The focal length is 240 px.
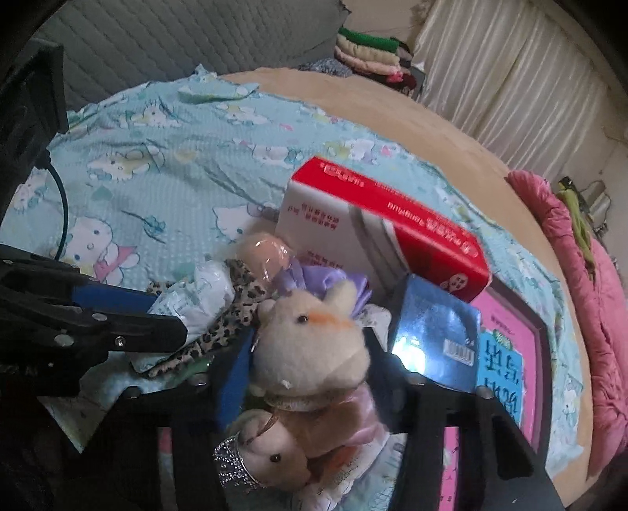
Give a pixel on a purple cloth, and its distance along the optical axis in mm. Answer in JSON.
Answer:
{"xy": [314, 279], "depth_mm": 145}

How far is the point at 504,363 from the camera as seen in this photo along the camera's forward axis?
20.9 cm

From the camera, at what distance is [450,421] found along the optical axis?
0.204 ft

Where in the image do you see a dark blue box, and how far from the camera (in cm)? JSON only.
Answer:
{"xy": [436, 337], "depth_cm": 13.7}

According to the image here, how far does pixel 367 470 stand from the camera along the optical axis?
0.321ft

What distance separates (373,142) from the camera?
41.8cm

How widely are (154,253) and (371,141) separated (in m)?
0.419

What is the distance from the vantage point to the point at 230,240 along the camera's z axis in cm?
21.7

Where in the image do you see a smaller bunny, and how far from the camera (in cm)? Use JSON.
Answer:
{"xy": [271, 456], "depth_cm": 8.7}

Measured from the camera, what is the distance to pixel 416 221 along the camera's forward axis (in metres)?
0.171

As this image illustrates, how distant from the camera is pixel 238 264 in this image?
6.16 inches

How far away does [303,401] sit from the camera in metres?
0.100

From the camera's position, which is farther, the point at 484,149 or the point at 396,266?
the point at 484,149

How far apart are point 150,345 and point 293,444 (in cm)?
8.2

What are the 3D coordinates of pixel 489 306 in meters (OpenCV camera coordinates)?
(0.237, 0.050, 0.253)

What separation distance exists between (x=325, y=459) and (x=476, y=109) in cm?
298.2

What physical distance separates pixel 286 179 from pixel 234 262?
0.176m

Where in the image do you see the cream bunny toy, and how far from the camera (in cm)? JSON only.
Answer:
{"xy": [309, 346], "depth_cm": 9.6}

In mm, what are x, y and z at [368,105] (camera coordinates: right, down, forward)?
(200, -558, 674)

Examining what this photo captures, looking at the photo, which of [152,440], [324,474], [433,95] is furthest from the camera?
[433,95]

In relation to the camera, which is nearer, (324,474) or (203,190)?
(324,474)

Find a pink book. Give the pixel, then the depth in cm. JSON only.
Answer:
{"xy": [506, 361], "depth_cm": 21.3}
